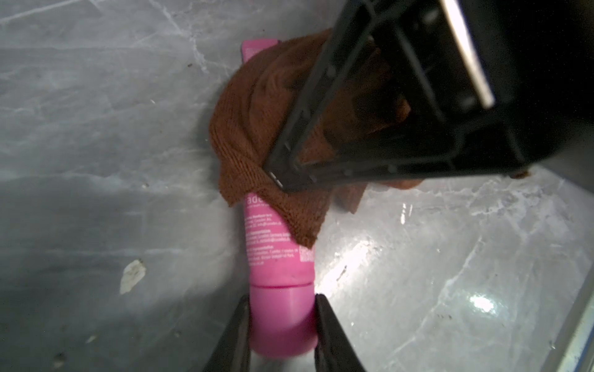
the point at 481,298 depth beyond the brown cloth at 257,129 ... 4cm
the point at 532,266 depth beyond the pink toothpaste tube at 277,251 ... 6cm
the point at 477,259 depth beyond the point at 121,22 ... 2cm
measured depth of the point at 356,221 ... 12cm
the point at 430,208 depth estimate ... 13cm
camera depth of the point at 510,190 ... 15cm
